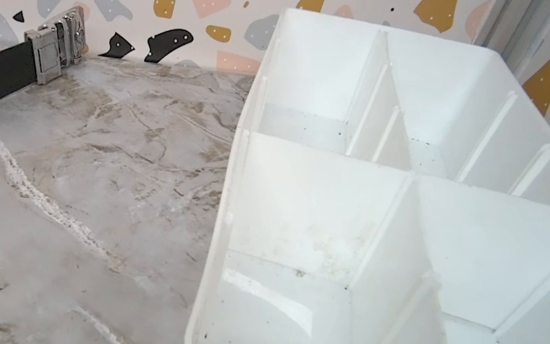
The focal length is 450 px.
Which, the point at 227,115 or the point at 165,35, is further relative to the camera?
the point at 165,35

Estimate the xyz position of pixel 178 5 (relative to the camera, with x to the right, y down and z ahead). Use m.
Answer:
(-0.100, -0.157, 0.452)

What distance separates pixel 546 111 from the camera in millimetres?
483

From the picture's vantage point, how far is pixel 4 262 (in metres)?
0.21

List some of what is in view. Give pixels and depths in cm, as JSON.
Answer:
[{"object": "silver buckle", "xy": [56, 49], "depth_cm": 35.8}]

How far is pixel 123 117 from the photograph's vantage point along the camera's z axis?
34.8 cm

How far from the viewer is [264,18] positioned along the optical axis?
0.48 m

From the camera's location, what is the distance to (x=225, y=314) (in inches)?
9.00

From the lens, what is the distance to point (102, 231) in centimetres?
24.9

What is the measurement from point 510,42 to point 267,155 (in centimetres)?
37.6

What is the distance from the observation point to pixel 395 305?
211 millimetres

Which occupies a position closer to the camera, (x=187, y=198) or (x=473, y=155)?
(x=187, y=198)

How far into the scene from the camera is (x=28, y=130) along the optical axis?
0.30 m

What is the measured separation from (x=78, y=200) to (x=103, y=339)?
9.9 centimetres

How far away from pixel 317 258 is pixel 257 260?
0.03m

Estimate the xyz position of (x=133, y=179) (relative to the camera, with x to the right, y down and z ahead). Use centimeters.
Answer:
(-9.7, 0.4, 29.3)

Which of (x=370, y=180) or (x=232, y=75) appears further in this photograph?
(x=232, y=75)

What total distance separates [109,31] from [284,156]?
0.32 meters
